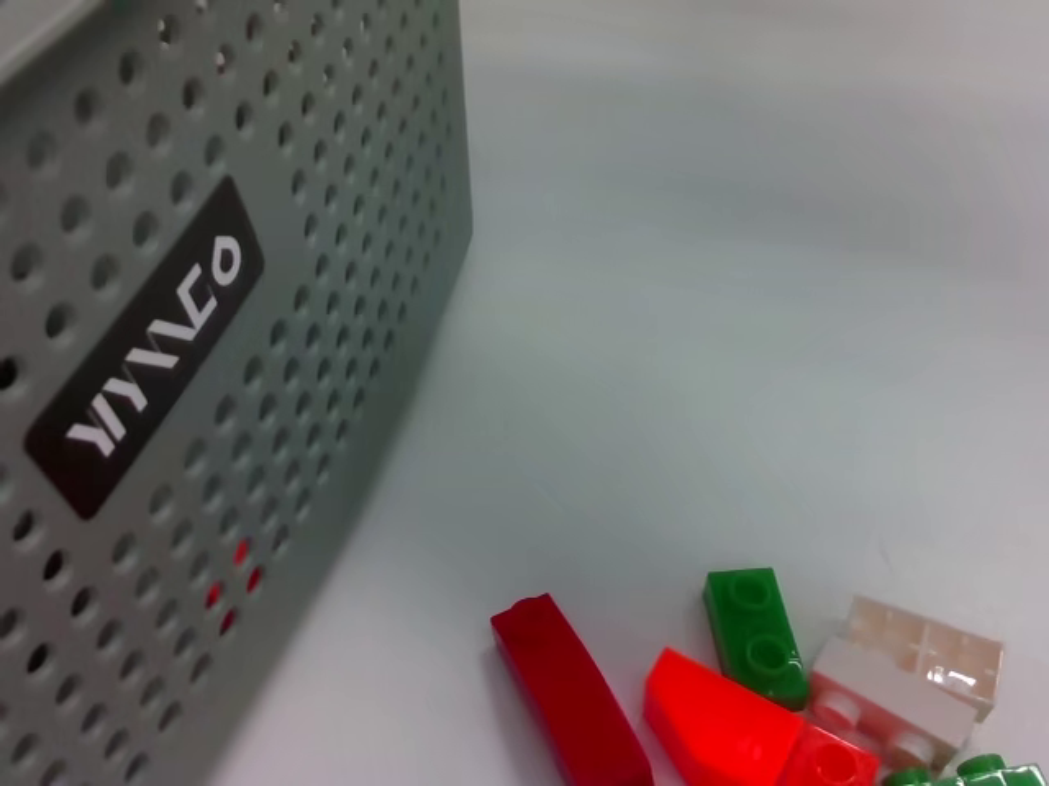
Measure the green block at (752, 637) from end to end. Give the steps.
True size ≈ 3.0 cm
Edges: (733, 571), (771, 700)
Size in the image = sqrt((771 - 733)^2 + (700 - 571)^2) = 134 px
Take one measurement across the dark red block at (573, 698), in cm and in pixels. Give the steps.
True size ≈ 1.6 cm
Edges: (538, 716), (606, 683)
Size in the image = sqrt((606 - 538)^2 + (716 - 683)^2) = 76 px
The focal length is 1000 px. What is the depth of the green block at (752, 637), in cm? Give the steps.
Distance from the camera = focal length * true size / size in the image = 1000 * 3.0 / 134 = 22.4 cm
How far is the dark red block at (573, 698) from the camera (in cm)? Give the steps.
Distance from the camera = focal length * true size / size in the image = 1000 * 1.6 / 76 = 21.1 cm
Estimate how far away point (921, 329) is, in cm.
28.8
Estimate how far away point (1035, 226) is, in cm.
31.4
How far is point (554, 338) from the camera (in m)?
0.29
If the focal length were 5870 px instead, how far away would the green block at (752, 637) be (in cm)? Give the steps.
Distance from the camera = focal length * true size / size in the image = 5870 * 3.0 / 134 = 131.4 cm
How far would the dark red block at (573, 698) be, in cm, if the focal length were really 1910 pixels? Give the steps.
Distance from the camera = focal length * true size / size in the image = 1910 * 1.6 / 76 = 40.2 cm
